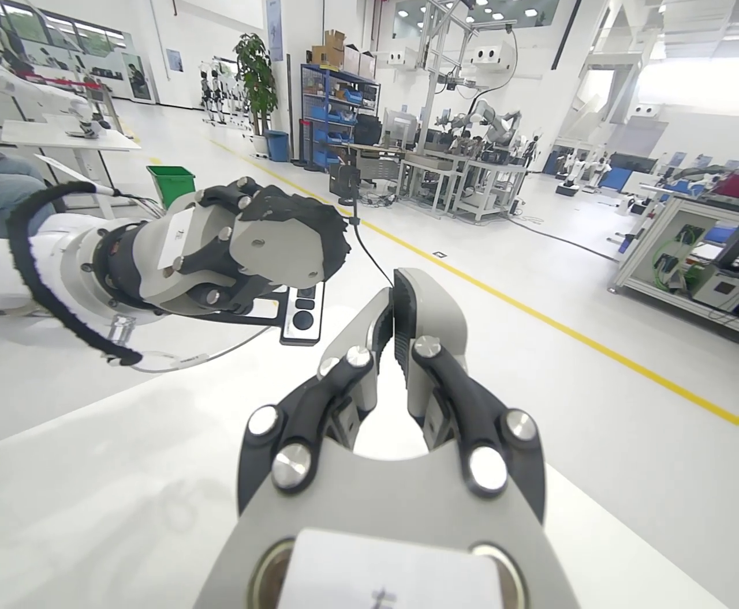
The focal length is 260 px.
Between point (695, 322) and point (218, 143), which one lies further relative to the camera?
point (218, 143)

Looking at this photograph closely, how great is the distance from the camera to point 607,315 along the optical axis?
215.9 centimetres

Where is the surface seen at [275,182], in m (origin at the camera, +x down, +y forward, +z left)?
(-1.519, 3.801, 1.722)

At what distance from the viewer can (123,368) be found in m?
1.084

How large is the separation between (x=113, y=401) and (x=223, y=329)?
1.101 metres

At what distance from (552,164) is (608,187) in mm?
1456

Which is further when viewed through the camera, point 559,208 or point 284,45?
point 559,208

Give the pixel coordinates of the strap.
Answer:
(369, 253)

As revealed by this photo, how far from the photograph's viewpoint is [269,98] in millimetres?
4704

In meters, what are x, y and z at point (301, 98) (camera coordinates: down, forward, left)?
(-3.310, 4.555, 1.608)

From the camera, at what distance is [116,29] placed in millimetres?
4821

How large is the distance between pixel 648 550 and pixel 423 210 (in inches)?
153.44

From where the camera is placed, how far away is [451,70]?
3.878 m

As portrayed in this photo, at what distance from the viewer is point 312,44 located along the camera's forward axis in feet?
14.129

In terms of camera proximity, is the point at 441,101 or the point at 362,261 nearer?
the point at 362,261

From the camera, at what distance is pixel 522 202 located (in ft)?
16.074

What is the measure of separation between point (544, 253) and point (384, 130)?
9.448ft

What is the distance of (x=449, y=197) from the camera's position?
3919 millimetres
